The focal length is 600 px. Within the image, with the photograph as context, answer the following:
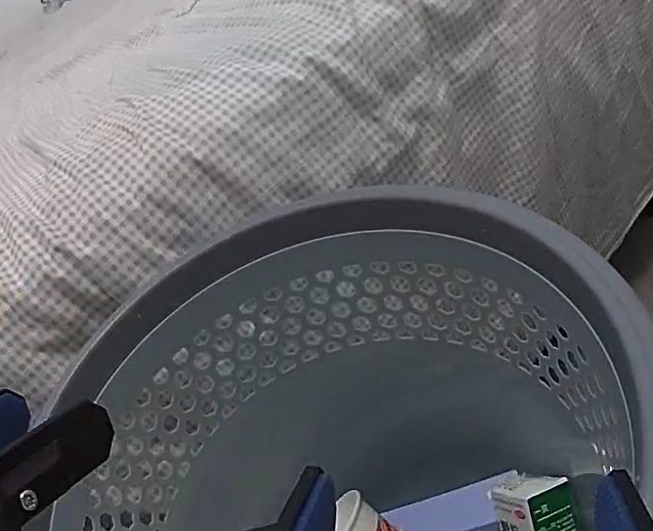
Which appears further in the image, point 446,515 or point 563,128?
point 563,128

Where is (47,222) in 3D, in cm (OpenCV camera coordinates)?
(-16.8, -2.9, 33.0)

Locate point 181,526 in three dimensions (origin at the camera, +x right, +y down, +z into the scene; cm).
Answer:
(-8.4, 13.6, 29.8)

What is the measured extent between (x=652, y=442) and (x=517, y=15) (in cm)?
38.5

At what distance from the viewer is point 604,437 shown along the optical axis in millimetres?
206

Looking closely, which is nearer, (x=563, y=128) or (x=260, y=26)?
(x=260, y=26)

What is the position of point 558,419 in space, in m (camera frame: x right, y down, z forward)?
(0.108, 0.072, 0.261)

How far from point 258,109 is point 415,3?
133mm

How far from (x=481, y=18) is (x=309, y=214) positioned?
241 millimetres

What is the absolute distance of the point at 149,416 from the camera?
29.6 cm

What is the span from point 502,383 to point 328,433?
0.117 metres

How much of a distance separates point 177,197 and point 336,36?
5.60 inches

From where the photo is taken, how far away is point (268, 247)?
11.56 inches

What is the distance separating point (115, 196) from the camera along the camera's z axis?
13.14 inches

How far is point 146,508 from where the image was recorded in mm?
283

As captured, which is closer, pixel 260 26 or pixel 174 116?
pixel 174 116

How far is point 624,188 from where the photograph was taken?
1.969 feet

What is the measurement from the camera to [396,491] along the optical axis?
1.245ft

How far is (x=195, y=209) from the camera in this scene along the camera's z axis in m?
0.347

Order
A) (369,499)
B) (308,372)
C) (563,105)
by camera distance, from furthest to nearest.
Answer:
(563,105), (369,499), (308,372)

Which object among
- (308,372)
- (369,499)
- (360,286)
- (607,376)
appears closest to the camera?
(607,376)

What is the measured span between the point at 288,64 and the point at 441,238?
17.7cm

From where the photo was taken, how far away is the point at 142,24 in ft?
1.913
